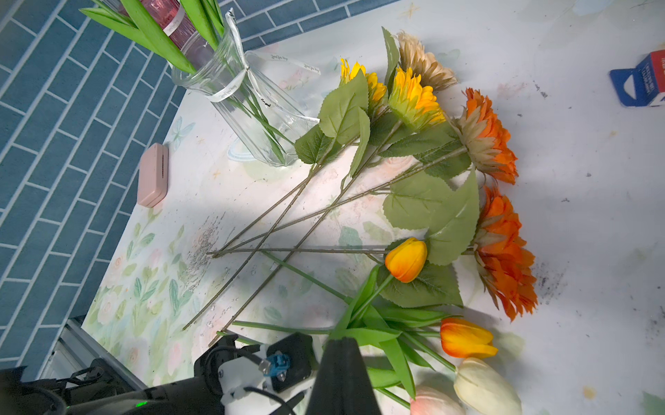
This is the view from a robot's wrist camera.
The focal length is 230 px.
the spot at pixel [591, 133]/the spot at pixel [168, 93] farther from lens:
the spot at pixel [168, 93]
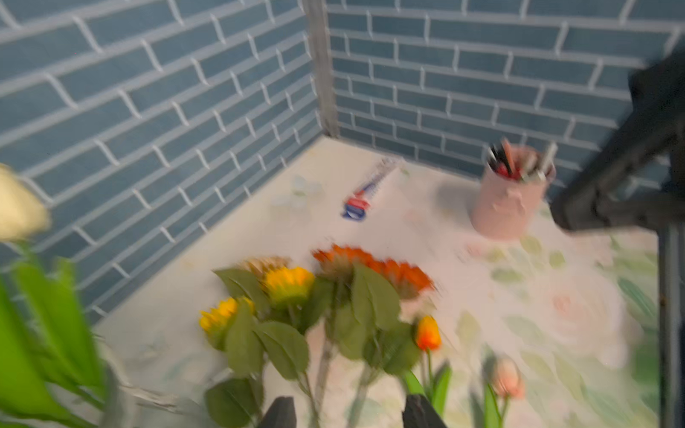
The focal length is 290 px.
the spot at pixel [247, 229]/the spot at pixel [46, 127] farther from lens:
the spot at pixel [247, 229]
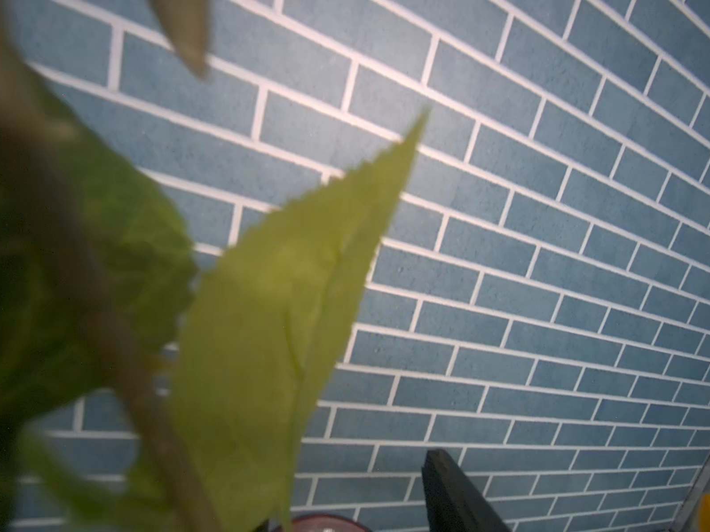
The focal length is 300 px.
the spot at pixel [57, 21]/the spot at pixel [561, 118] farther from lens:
the spot at pixel [561, 118]
